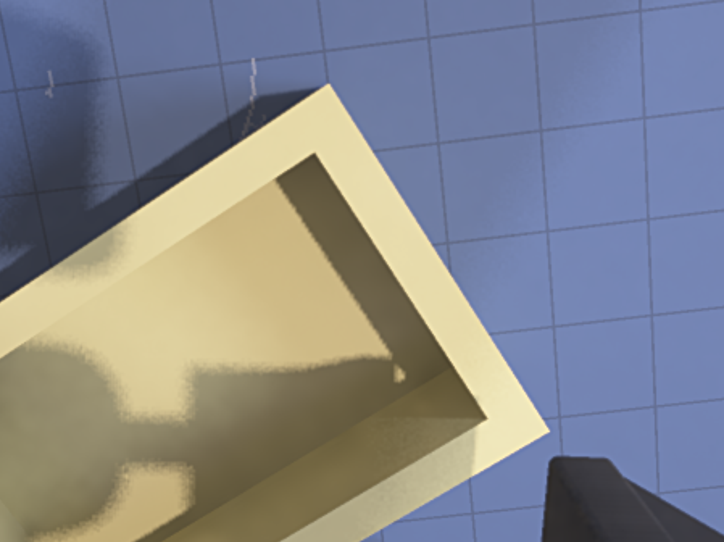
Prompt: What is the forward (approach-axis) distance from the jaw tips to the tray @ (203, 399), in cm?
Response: 5.7

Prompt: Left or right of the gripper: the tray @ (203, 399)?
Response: left

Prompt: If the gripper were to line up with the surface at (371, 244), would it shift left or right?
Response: right

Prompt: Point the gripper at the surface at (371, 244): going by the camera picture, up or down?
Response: up

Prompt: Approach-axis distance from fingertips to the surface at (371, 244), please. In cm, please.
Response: 5.7

